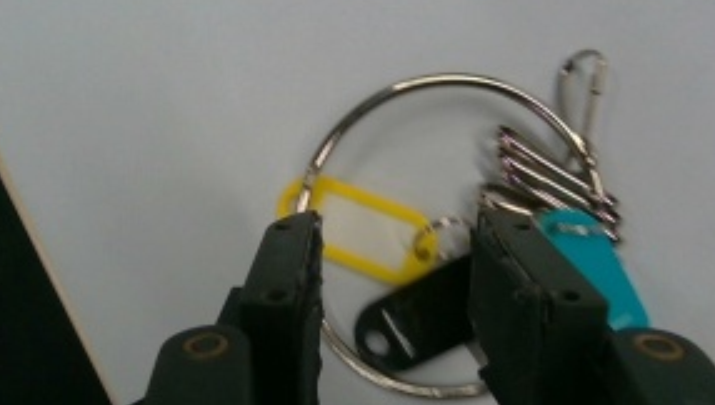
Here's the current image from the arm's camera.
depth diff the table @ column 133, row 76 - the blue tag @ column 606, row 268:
38 mm.
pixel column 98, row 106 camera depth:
174 mm.
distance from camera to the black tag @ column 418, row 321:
145 mm.
